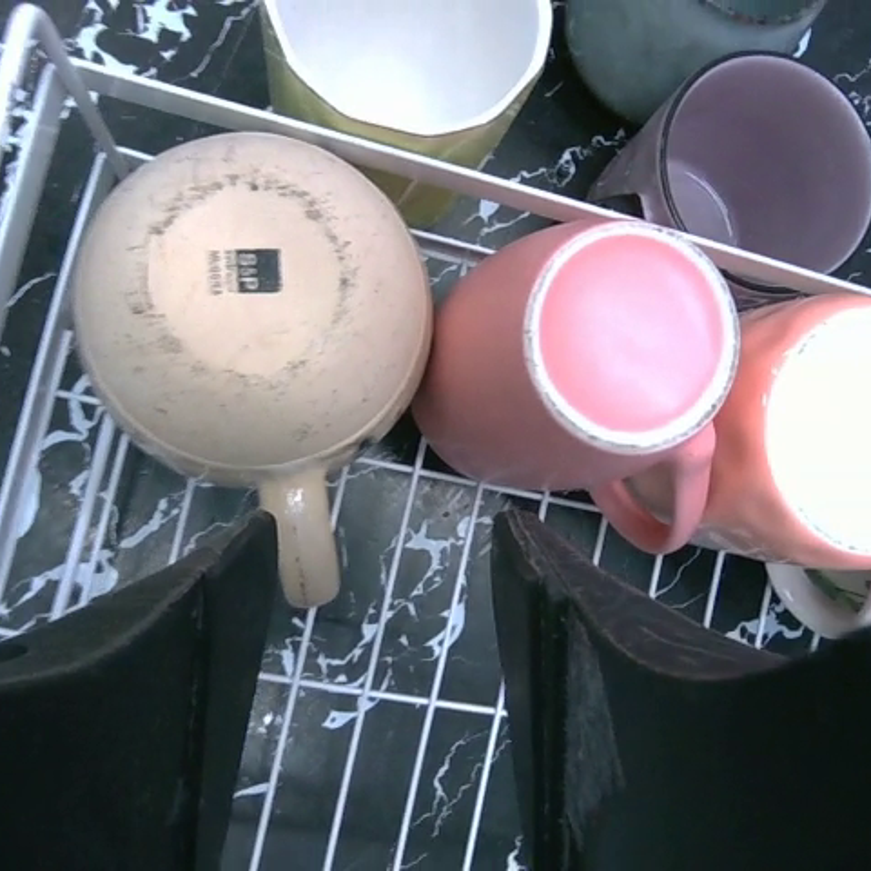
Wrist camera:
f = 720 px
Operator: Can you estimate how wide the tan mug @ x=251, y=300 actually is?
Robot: 3.6 inches
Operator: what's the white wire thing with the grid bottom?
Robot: a wire dish rack
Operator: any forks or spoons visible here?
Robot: no
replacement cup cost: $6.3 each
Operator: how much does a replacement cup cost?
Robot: $6.3
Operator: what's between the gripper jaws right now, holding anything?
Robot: nothing, not holding anything
